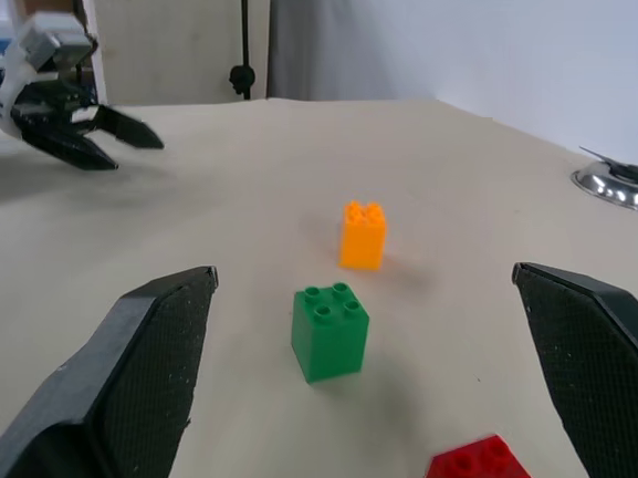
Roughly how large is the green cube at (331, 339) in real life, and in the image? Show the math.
Physical size ≈ 4.8 cm
Opposite edges: (325, 287), (336, 376)
Size in the image = √((336 − 325)² + (376 − 287)²) = 90 px
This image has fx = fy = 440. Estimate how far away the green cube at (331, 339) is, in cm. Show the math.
Depth = focal length × physical size ÷ size in the image = 440 × 4.8 ÷ 90 = 23.5 cm
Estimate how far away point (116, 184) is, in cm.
39.9
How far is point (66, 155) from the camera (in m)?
0.391
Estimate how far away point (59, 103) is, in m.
0.383
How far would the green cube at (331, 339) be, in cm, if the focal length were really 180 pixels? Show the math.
Depth = focal length × physical size ÷ size in the image = 180 × 4.8 ÷ 90 = 9.6 cm
